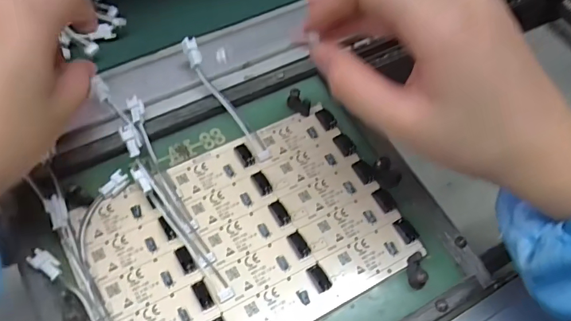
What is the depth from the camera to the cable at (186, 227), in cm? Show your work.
Edge pixels: (136, 160), (230, 299)
True span across the view ≈ 10.1 cm
Span in the image = sqrt((230 - 136)^2 + (299 - 160)^2) = 168 px
Focal length ≈ 450 px
Distance from the camera = focal length * true span / span in the image = 450 * 10.1 / 168 = 27.1 cm
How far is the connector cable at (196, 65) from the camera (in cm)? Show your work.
Edge pixels: (183, 38), (264, 161)
True span across the view ≈ 10.1 cm
Span in the image = sqrt((264 - 183)^2 + (161 - 38)^2) = 147 px
Distance from the camera = focal length * true span / span in the image = 450 * 10.1 / 147 = 30.9 cm
